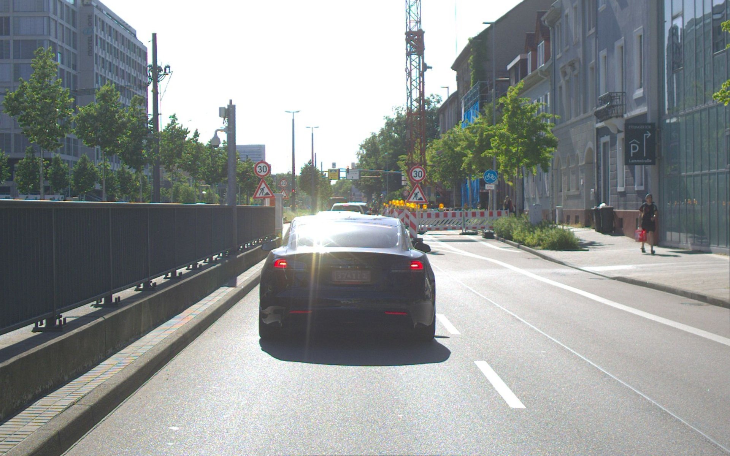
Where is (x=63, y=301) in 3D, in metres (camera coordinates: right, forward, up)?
(-2.35, 10.22, -0.61)

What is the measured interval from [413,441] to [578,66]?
5764 centimetres

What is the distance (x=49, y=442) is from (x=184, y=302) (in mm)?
8423

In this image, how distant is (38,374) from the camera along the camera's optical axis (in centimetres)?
870

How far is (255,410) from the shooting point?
973cm

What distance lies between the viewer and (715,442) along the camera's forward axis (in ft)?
28.8

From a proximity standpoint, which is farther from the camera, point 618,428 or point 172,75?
point 172,75

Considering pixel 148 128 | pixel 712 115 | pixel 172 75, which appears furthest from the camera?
pixel 172 75

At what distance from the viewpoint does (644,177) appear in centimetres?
5025

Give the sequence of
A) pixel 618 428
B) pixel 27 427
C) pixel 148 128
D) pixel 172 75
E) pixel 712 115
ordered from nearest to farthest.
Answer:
1. pixel 27 427
2. pixel 618 428
3. pixel 712 115
4. pixel 148 128
5. pixel 172 75

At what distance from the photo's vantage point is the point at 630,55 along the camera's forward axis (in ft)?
174

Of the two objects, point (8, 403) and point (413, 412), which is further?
point (413, 412)

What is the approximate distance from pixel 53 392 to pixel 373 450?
7.89 ft

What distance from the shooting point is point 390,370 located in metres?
12.3

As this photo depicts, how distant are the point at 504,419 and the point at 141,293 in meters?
6.30

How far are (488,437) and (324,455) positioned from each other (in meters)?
1.26

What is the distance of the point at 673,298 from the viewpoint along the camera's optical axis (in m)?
24.1

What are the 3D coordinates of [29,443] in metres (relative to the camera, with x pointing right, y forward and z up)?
(-1.91, 7.48, -1.26)

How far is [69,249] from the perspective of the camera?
1057 cm

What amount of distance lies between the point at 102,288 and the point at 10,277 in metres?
3.03

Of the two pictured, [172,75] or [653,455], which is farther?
[172,75]

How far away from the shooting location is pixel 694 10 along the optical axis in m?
43.0

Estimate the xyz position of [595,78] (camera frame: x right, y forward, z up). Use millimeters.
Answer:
(10889, 60999, 6747)
